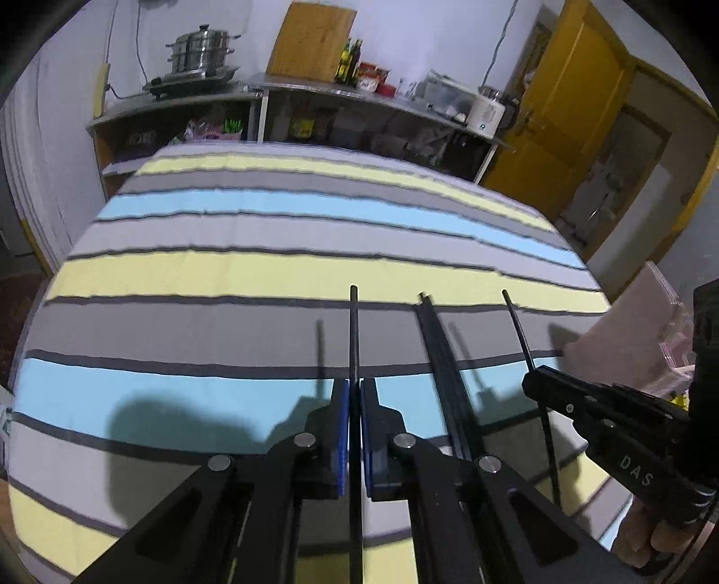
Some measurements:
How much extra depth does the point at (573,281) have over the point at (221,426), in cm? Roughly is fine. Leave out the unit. 22
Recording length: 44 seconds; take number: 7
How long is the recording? The recording is 44 seconds long.
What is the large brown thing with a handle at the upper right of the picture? A wooden door
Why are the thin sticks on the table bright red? They aren't red; they're black.
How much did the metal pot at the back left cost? The photo can't show what the pot cost.
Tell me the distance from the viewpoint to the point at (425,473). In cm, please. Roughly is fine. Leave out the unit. 6
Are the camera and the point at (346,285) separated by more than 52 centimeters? No
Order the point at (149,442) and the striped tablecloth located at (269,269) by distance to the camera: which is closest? point at (149,442)
